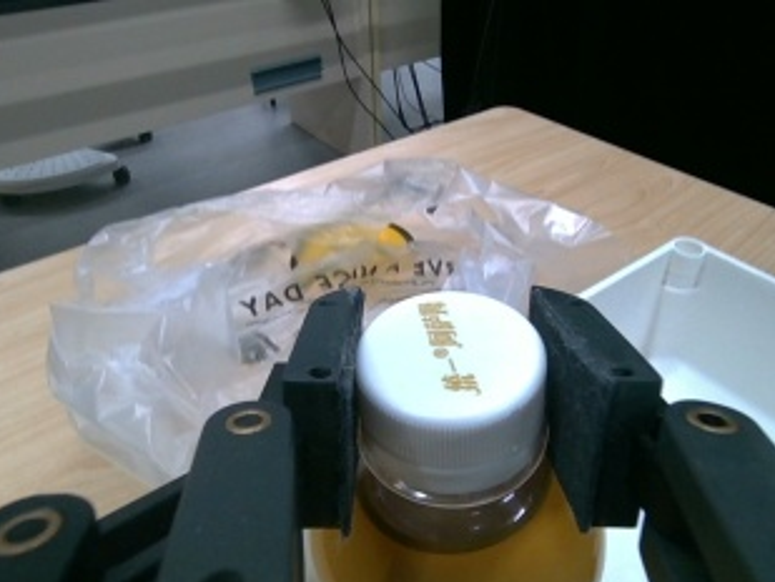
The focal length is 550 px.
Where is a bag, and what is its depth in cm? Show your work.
Position in the image: (201, 277)
Edge pixels: (53, 392), (500, 186)
Size in pixels = sqrt((500 - 53)^2 + (392 - 186)^2) = 492 px
Physical size: about 28.7 cm
Depth = focal length * physical size / size in pixels = 550 * 28.7 / 492 = 32.1 cm
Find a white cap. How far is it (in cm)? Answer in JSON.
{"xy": [452, 445], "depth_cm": 7.4}
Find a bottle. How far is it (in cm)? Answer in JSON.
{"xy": [467, 535], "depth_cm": 8.1}
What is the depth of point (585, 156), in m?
0.58
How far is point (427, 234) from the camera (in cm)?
39.5
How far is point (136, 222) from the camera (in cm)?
34.4
